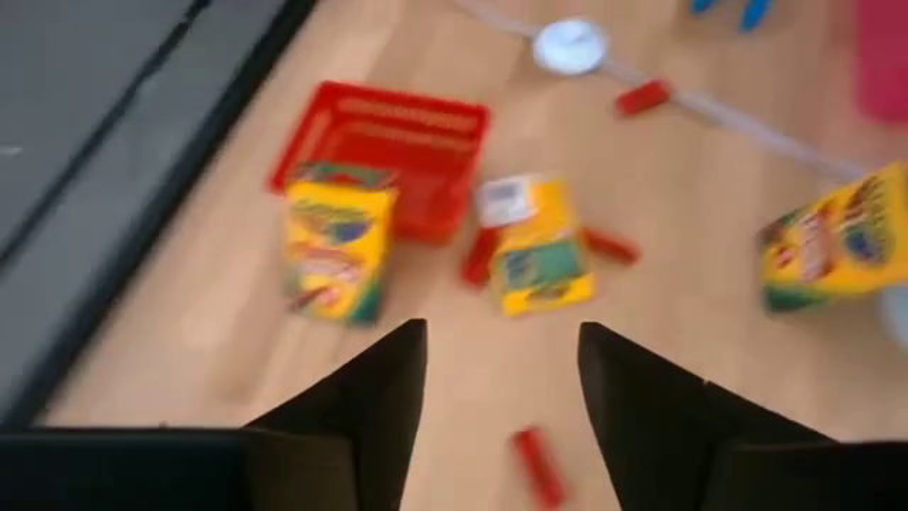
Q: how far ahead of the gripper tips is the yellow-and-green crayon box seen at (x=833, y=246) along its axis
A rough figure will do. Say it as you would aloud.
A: Nineteen centimetres
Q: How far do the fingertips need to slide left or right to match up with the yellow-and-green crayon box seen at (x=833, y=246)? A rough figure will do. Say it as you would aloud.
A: Twenty-four centimetres to the right
